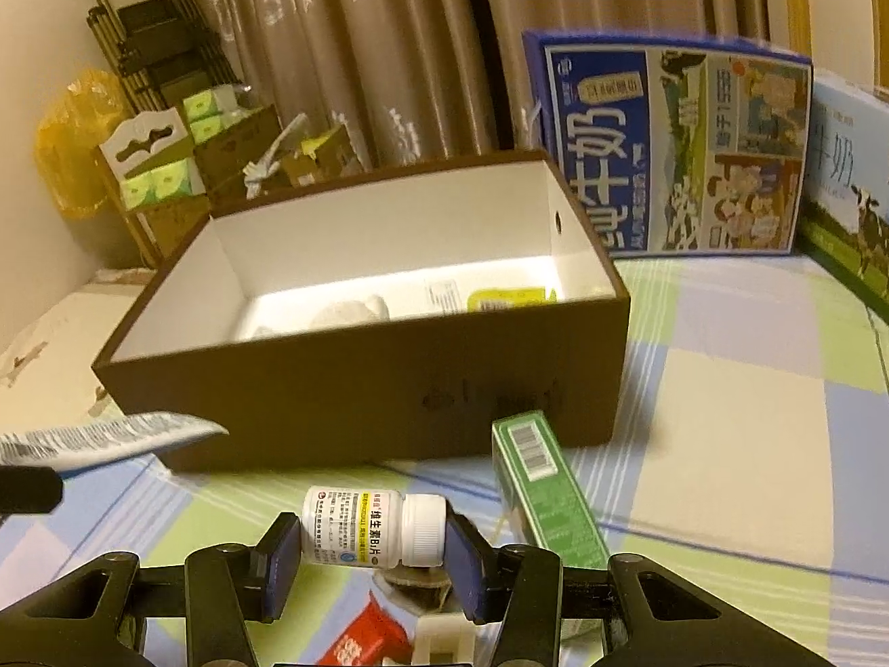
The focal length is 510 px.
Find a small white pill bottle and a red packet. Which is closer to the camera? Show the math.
Small white pill bottle: pixel (348, 527), depth ≈ 13.9 cm
Red packet: pixel (371, 637), depth ≈ 23.5 cm
Compare the depths: 13.9 < 23.5
Closer: small white pill bottle
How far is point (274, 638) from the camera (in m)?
0.275
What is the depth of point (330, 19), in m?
1.323
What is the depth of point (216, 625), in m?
0.069
